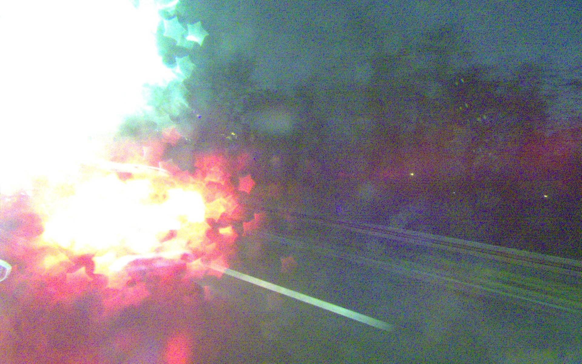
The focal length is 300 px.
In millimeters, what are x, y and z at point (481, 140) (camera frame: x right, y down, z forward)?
(9319, -2328, 14706)

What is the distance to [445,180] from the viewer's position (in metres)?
13.6

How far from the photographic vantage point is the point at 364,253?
7696 millimetres

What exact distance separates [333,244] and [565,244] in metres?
9.07

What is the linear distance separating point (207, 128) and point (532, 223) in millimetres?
13917

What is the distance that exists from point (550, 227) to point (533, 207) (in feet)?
6.43

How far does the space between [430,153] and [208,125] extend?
12.5 meters

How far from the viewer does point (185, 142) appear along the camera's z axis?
12.9m

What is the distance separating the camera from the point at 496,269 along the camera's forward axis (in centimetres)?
784

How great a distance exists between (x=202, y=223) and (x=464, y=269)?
671 cm

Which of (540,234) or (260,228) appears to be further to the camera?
(540,234)

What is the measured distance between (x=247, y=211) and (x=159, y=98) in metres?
7.92

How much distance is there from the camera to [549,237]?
12593 millimetres

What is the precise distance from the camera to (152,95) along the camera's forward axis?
46.9ft

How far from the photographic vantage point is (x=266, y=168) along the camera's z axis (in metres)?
21.5

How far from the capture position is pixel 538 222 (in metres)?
11.7

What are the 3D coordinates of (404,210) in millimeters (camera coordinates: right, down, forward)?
(5348, 935, 14292)

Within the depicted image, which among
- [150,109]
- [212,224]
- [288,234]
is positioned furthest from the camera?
[150,109]

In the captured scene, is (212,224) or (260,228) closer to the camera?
(212,224)

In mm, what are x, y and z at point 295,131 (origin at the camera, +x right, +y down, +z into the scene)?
(239, -4139, 22107)

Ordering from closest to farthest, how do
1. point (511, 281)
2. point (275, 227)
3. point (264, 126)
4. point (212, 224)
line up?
1. point (212, 224)
2. point (511, 281)
3. point (275, 227)
4. point (264, 126)

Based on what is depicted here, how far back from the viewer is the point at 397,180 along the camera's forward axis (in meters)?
13.1

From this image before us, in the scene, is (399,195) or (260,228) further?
(399,195)
